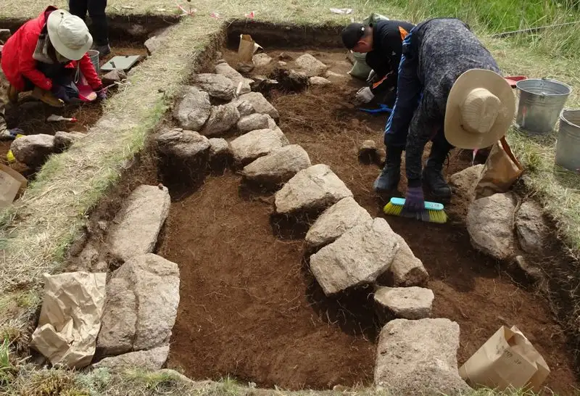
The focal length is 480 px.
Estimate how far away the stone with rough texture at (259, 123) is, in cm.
475.4
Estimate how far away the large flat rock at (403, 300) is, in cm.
285.7
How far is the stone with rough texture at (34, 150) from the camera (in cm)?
418.8
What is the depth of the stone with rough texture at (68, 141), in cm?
417.6
